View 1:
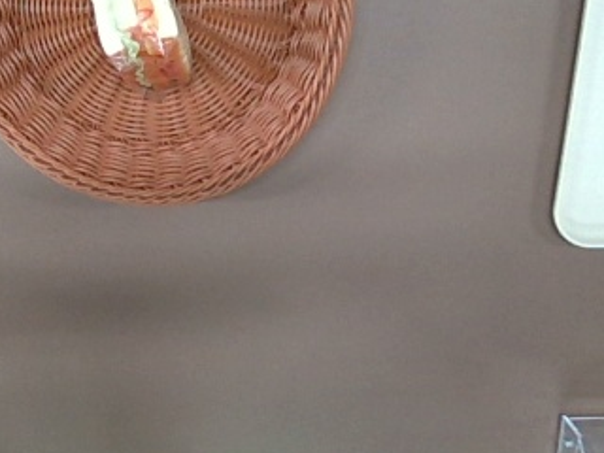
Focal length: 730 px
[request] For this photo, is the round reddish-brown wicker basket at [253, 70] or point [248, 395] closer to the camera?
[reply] That would be the round reddish-brown wicker basket at [253, 70].
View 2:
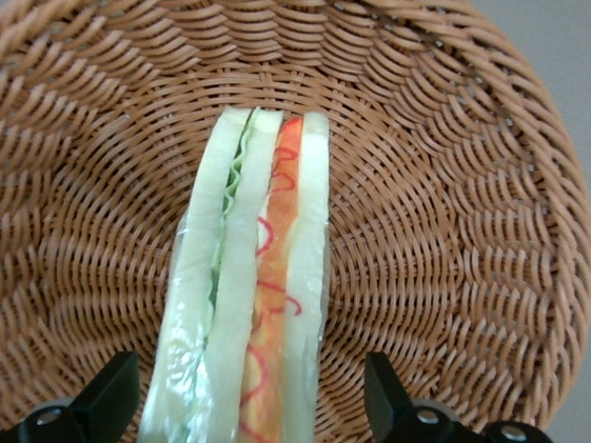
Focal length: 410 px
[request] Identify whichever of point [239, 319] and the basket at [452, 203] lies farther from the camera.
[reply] The basket at [452, 203], by depth.
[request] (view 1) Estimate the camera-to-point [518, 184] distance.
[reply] The depth is 63.0cm.
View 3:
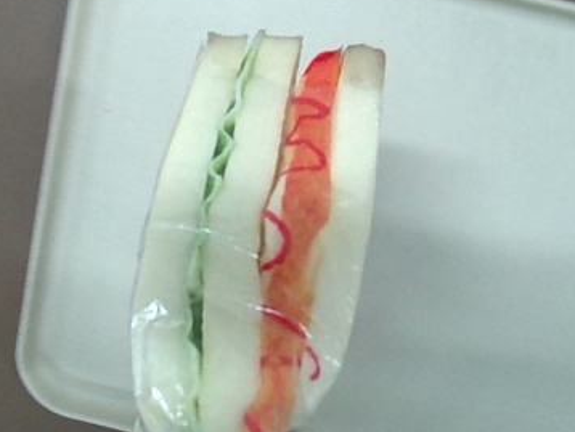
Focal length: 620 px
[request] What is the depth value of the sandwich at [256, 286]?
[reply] Maybe 12.6cm.
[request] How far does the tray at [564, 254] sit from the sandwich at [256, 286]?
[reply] Around 24.2cm.
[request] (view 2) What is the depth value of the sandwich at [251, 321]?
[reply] Its depth is about 12.5cm.
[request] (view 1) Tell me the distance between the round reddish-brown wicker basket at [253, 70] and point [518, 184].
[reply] Approximately 23.6cm.
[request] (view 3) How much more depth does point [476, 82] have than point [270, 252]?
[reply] I'd say 17.5cm.
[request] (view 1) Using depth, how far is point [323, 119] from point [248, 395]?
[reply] Roughly 26.2cm.
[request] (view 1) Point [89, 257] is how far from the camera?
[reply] 62.3cm, roughly.
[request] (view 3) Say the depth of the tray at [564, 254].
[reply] Roughly 31.8cm from the viewpoint.
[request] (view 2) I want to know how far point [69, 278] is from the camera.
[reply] Maybe 20.6cm.
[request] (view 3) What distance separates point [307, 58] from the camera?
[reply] That's 30.6cm.
